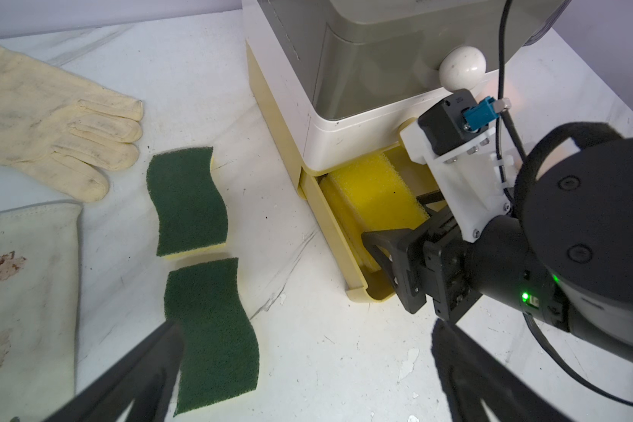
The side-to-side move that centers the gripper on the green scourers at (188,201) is 13.1 centimeters to the left.
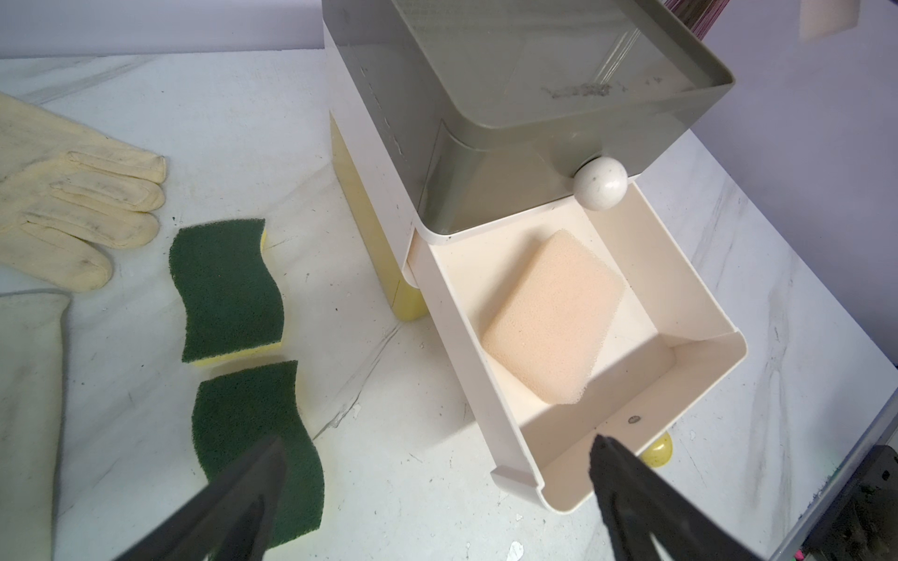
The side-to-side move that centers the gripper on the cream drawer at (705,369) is 19.9 centimeters to the right.
